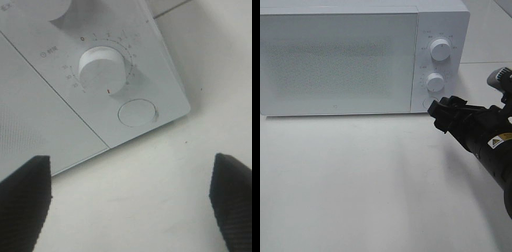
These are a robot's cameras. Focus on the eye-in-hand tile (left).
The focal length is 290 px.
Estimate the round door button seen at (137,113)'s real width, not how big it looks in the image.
~36 mm.
